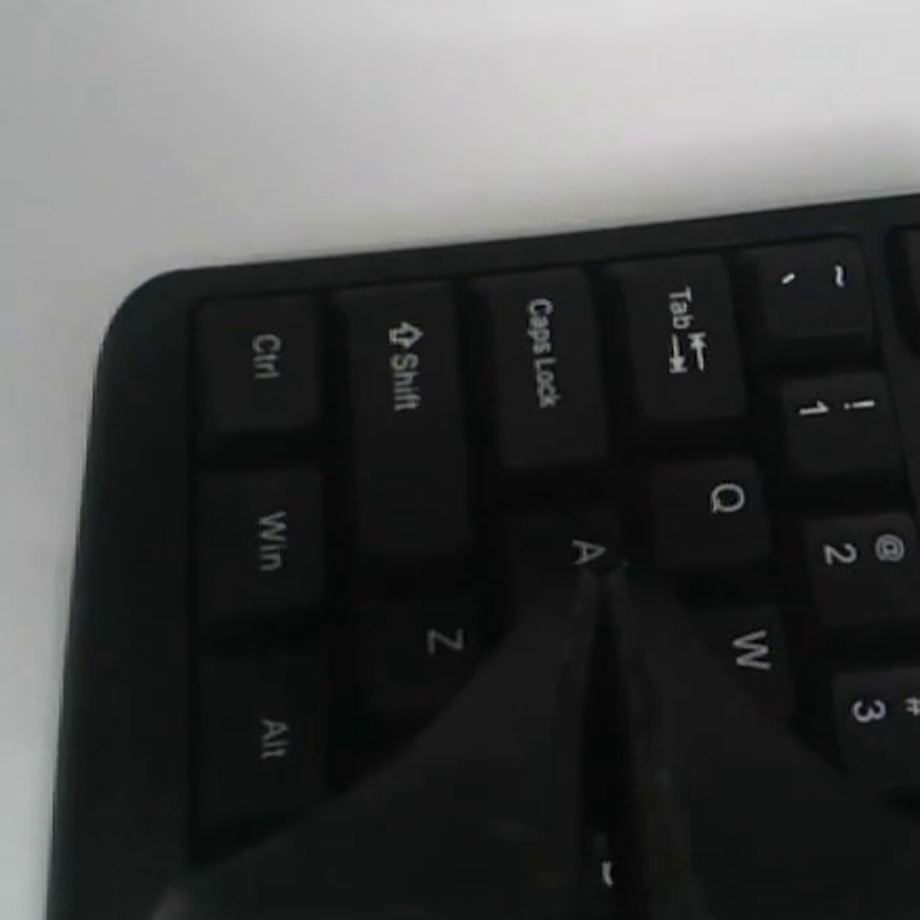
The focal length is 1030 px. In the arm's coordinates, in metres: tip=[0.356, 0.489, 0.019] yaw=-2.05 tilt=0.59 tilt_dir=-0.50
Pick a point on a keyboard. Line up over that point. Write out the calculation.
Keyboard: pixel (834, 415)
Spot straight below the gripper: (592, 686)
Error right in the image ≈ 0.030 m
Error up in the image ≈ 0.036 m
Image right, in the arm's axes = (cos(yaw), sin(yaw)) = (cos(-2.05), sin(-2.05)) = (-0.461, -0.887)
Image up, in the arm's axes = (-sin(yaw), cos(yaw)) = (0.887, -0.461)
Move = error right × image right + error up × image up = 0.030 × (-0.461, -0.887) + 0.036 × (0.887, -0.461) = (0.018, -0.043) m
Goal = tip + move = (0.356, 0.489) + (0.018, -0.043) = (0.374, 0.446) m
Length of the move = √(0.018² + (-0.043)²) = 0.047 m
Lined up already (within 0.02 m)? 0.047 ≥ 0.02, so no
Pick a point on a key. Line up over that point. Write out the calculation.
Key: pixel (409, 447)
Spot straight below the gripper: (592, 686)
Error right in the image ≈ -0.026 m
Error up in the image ≈ 0.030 m
Image right, in the arm's axes = (cos(yaw), sin(yaw)) = (cos(-2.05), sin(-2.05)) = (-0.461, -0.887)
Image up, in the arm's axes = (-sin(yaw), cos(yaw)) = (0.887, -0.461)
Move = error right × image right + error up × image up = -0.026 × (-0.461, -0.887) + 0.030 × (0.887, -0.461) = (0.039, 0.009) m
Goal = tip + move = (0.356, 0.489) + (0.039, 0.009) = (0.395, 0.498) m
Length of the move = √(0.039² + 0.009²) = 0.040 m
Lined up already (within 0.02 m)? 0.040 ≥ 0.02, so no
